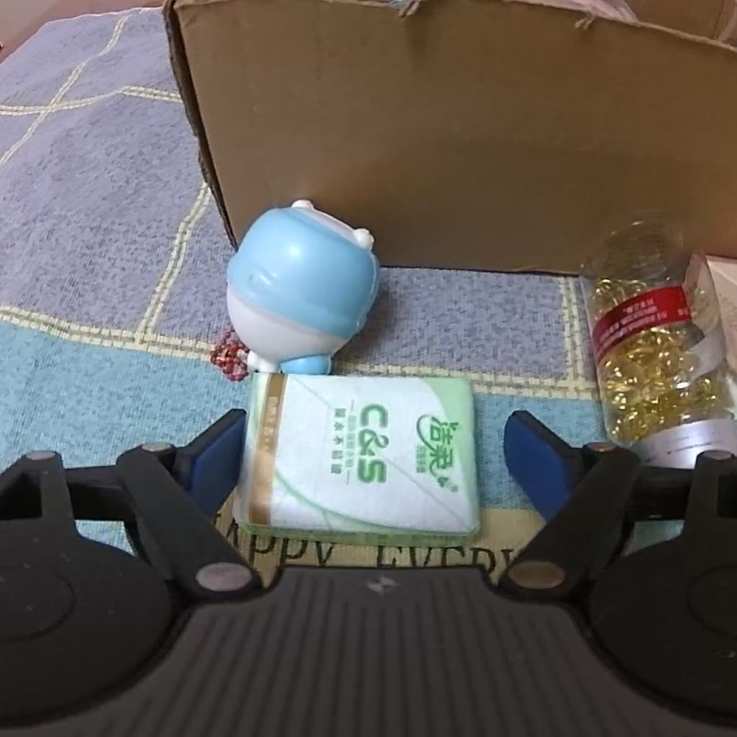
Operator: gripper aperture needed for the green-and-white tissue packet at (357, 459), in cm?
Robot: 6.0 cm
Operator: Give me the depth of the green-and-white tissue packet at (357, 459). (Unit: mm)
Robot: 131 mm
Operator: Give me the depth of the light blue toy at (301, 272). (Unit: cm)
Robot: 14.8 cm
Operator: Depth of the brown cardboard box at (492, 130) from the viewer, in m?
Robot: 0.137 m
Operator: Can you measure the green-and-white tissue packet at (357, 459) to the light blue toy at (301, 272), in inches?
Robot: 2.1 in
